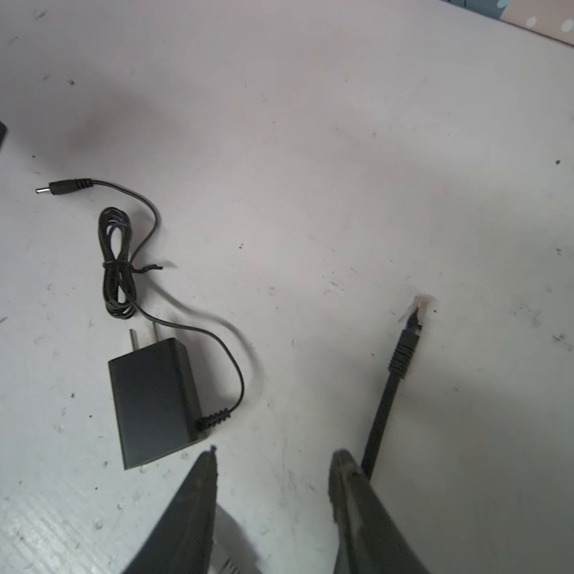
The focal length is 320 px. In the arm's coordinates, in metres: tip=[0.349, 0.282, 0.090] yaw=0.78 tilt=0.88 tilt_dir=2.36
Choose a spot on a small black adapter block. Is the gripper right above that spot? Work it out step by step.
Small black adapter block: at (157, 403)
Where the gripper would land: (273, 451)
Offset right in the image ≈ -0.055 m
Offset up in the image ≈ 0.020 m
Image right, in the arm's axes = (cos(yaw), sin(yaw)) = (cos(0.78), sin(0.78)) = (0.711, 0.703)
Image up, in the arm's axes = (-sin(yaw), cos(yaw)) = (-0.703, 0.711)
Move = offset right × image right + offset up × image up = -0.055 × (0.711, 0.703) + 0.020 × (-0.703, 0.711) = (-0.053, -0.024) m
New position = tip + move = (0.349, 0.282) + (-0.053, -0.024) = (0.296, 0.258) m
Distance to move = √((-0.053)² + (-0.024)²) = 0.058 m
Lined up (within 0.02 m)? 0.058 ≥ 0.02, so no
